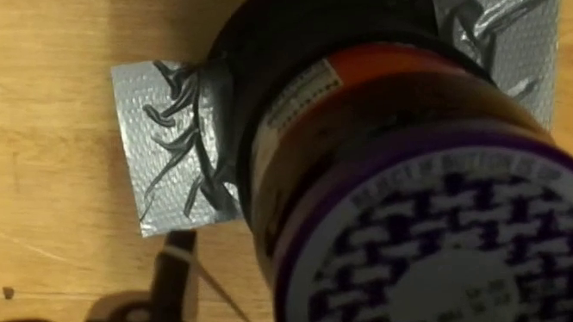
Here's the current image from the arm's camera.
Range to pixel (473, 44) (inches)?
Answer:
I'd say 9.3in.
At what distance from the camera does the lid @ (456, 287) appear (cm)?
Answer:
Depth: 11.8cm.
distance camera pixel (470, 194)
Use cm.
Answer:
Depth: 11.0cm.
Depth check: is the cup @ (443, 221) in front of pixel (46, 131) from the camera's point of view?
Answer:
Yes.
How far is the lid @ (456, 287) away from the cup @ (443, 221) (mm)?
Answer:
Somewhere around 14mm.
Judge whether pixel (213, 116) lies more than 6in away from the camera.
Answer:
Yes.
